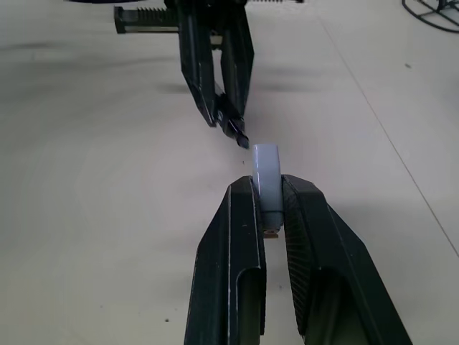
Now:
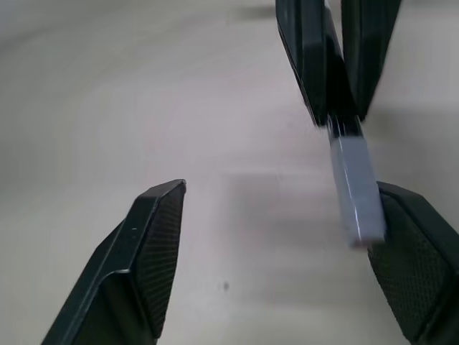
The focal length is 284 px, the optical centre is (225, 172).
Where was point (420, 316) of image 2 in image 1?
on the gripper
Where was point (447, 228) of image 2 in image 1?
on the gripper
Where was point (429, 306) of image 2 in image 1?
on the gripper
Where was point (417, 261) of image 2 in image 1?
on the gripper
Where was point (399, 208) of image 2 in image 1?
on the gripper
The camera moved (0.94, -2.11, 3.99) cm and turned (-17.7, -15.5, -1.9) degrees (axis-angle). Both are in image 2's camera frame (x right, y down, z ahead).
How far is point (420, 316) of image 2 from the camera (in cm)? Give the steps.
Match in image 1: it moves with the camera, so can't triangulate
Depth by eye ~ 6.3 cm
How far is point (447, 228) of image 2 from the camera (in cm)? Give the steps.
Match in image 1: it moves with the camera, so can't triangulate
Depth by eye ~ 6.4 cm
